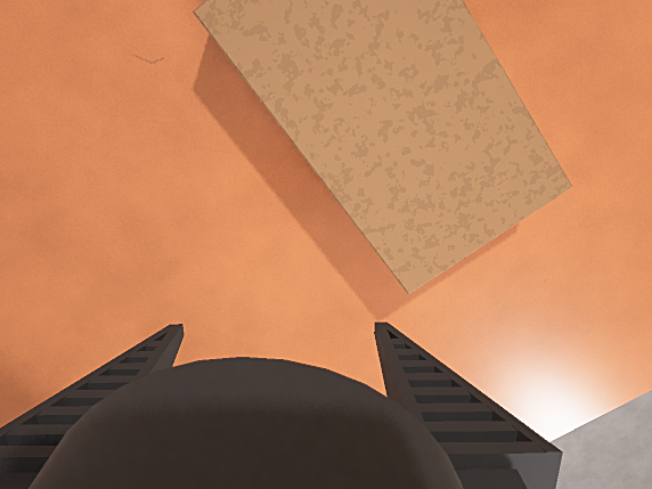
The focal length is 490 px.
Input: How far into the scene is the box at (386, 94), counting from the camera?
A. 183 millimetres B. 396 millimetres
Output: A
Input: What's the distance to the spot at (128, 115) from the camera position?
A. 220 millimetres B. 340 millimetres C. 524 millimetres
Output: A
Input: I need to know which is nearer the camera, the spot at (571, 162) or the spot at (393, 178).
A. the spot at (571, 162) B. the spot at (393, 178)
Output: B
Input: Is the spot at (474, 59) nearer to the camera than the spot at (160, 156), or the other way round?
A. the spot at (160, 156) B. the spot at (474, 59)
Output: B
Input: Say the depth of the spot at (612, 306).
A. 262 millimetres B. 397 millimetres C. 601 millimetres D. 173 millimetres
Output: A
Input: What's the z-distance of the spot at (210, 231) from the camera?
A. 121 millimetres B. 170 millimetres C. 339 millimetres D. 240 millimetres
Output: D
